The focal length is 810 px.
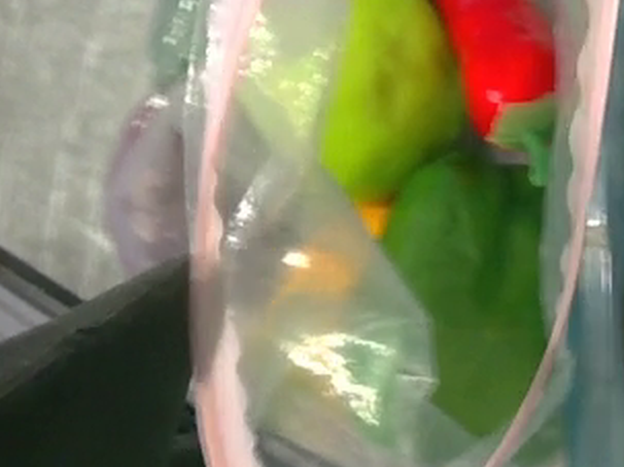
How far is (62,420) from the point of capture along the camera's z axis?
0.346ft

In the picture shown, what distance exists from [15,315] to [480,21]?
537mm

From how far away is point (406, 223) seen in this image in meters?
0.24

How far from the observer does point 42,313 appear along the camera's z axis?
63.5 cm

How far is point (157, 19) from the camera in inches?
17.96

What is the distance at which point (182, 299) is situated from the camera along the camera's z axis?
146mm

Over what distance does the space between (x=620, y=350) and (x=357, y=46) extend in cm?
14.5

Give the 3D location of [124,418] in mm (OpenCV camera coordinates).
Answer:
(-27, 27, 124)

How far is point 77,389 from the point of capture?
109 mm

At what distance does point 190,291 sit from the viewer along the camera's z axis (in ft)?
0.49

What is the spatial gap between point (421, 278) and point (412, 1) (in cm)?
8.9

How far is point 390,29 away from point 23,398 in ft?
0.59

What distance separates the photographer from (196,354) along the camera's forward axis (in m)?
0.15

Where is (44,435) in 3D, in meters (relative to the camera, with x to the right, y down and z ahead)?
(-0.031, 0.023, 0.102)

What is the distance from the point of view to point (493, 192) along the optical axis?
241mm

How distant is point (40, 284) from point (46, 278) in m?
0.01

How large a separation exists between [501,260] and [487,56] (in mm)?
58

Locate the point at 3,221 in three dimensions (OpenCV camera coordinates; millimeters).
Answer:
(-238, -11, 674)
